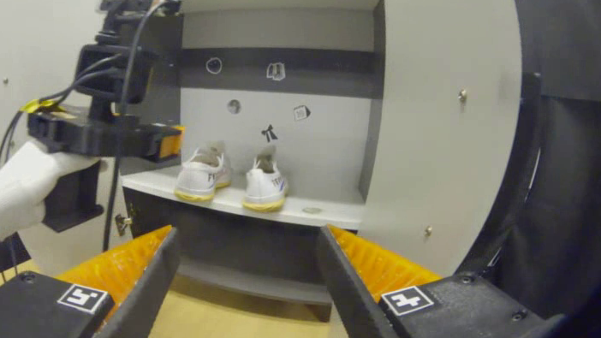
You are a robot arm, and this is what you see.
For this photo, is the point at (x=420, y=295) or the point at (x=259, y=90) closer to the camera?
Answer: The point at (x=420, y=295) is closer.
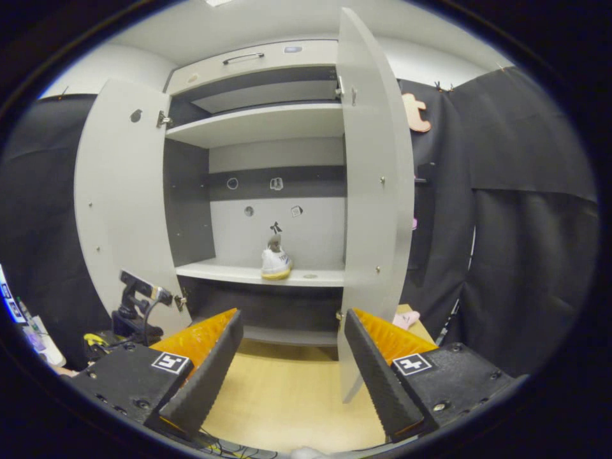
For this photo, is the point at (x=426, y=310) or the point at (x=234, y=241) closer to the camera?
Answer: The point at (x=234, y=241) is closer.
